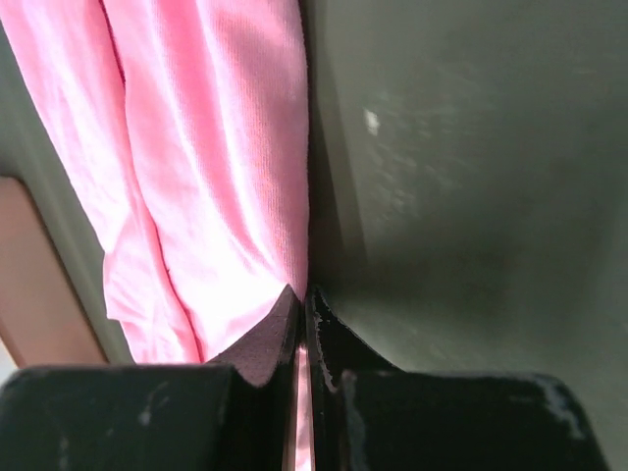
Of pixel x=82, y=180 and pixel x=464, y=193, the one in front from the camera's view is pixel x=464, y=193.
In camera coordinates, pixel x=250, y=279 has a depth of 16 centimeters.
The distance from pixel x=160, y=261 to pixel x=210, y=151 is 9 centimeters.
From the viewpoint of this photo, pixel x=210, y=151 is 14 centimeters away.
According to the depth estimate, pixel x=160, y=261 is 21 centimeters from the camera.
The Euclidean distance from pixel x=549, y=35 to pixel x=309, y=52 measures 6 centimeters.
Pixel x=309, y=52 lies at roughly 11 centimeters from the camera.
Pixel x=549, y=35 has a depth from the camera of 7 centimeters.
